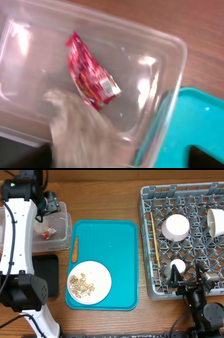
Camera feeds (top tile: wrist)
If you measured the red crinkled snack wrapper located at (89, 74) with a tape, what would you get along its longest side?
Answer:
Maybe 105 millimetres.
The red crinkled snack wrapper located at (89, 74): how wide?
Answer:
I'd say 50 millimetres.
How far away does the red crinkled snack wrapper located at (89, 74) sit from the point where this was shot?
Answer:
273 millimetres, roughly.
